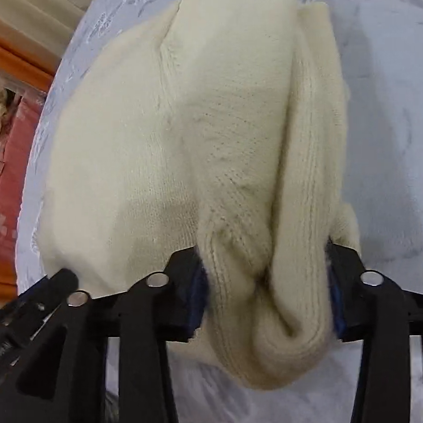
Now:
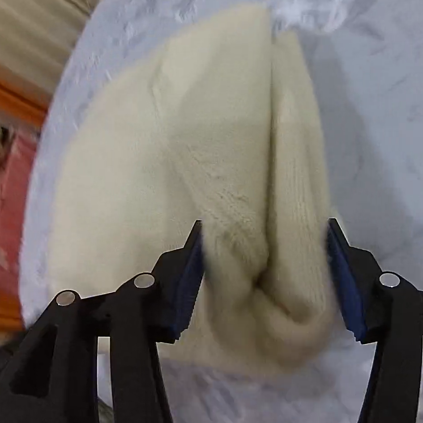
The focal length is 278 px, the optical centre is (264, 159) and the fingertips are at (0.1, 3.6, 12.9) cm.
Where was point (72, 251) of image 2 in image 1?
[69, 220]
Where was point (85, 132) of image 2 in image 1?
[87, 92]
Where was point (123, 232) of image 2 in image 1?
[122, 205]
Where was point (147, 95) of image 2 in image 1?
[154, 54]
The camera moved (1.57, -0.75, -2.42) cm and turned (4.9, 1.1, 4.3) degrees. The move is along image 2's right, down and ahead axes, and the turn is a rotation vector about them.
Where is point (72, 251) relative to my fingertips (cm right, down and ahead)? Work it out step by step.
Match in image 1: (69, 220)
Lens distortion: too large to triangulate
Estimated depth ≈ 15.5 cm
Right of the camera ≈ -13.7 cm
Down from the camera ≈ 6.6 cm
Offset = (right, down, depth) - fingertips = (-13.7, 6.6, 15.5) - (0.1, 3.6, 12.9) = (-13.8, 3.0, 2.6) cm
Between the fingers? no
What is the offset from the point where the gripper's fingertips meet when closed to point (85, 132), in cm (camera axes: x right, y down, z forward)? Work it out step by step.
Match in image 1: (87, 92)
Lens distortion: too large to triangulate
Estimated depth ≈ 20.3 cm
Right of the camera ≈ -15.4 cm
Down from the camera ≈ -2.3 cm
Offset = (right, down, depth) - fingertips = (-15.4, -2.3, 20.3) - (0.1, 3.6, 12.9) = (-15.5, -5.9, 7.4) cm
Between the fingers? no
